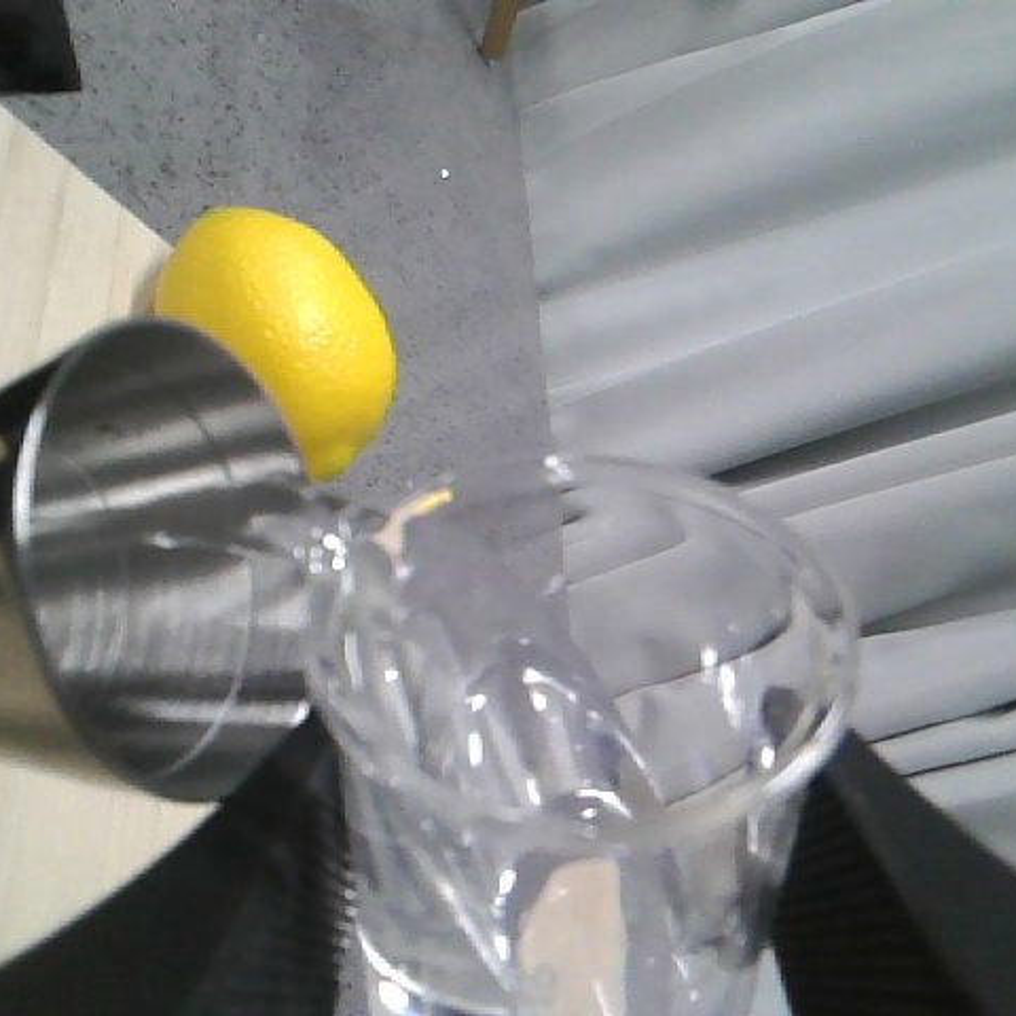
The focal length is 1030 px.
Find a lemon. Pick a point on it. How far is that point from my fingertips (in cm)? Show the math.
Where the fingertips would meet: pixel (583, 766), depth ~ 11.7 cm
Lemon: pixel (252, 276), depth ~ 29.6 cm
Ahead = object depth - fingertip depth = 29.6 - 11.7 = 17.9 cm
Right of the fingertips ~ -9.3 cm
Down from the fingertips ~ -9.1 cm
Straight-line distance = sqrt(ahead**2 + right**2 + down**2) = sqrt(17.9**2 + (-9.3)**2 + (-9.1)**2) = 22.1 cm
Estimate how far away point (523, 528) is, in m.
0.11
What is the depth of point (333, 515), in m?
0.10
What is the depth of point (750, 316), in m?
0.71
